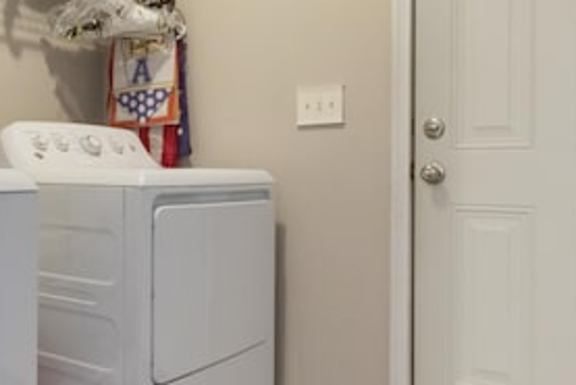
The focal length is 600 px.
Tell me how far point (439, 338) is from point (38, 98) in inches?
61.8

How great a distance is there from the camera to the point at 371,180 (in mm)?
1879

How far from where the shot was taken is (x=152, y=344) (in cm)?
146

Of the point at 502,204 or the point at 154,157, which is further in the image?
the point at 154,157

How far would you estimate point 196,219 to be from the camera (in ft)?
5.20

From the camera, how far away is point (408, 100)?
1.79 meters

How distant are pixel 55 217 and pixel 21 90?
0.76 metres

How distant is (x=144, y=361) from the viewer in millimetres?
1441

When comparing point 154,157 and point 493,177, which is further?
point 154,157

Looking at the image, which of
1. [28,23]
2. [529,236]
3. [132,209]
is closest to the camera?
[132,209]

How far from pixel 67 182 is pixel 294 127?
0.79m

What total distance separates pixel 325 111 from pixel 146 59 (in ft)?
2.47

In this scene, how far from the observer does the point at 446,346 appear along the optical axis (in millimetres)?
1806

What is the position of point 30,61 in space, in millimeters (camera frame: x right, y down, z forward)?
(-944, -478, 2067)

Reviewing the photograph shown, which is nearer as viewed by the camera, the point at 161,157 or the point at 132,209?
the point at 132,209

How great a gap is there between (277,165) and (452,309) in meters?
0.69

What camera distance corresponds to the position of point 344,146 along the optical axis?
1.91 metres

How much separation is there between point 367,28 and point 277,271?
845mm

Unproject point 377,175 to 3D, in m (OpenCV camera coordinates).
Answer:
(0.26, -0.06, 1.87)

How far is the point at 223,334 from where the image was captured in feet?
5.60

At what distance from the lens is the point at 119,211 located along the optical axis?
1.43m

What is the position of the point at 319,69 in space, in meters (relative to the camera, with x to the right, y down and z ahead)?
(0.09, -0.40, 1.93)

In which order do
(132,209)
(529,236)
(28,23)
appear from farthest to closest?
(28,23) > (529,236) > (132,209)
